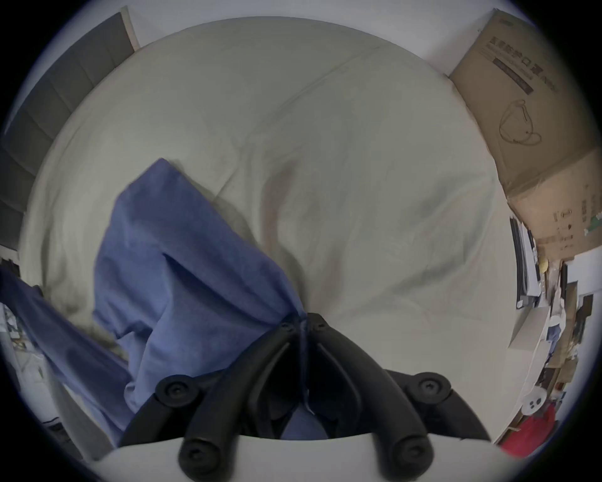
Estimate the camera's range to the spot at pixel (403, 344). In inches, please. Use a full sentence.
In camera coordinates, the spot at pixel (403, 344) has a depth of 4.2 inches.
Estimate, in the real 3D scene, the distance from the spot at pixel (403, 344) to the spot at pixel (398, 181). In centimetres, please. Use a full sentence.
Taking depth into account, the spot at pixel (403, 344) and the spot at pixel (398, 181) are 13.3 centimetres apart.
